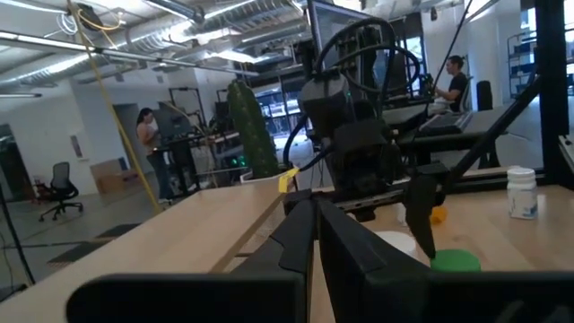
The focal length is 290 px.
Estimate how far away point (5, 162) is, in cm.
466.6
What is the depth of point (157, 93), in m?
4.849
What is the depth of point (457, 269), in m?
0.265
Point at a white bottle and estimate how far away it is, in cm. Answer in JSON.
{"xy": [523, 194], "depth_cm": 50.0}
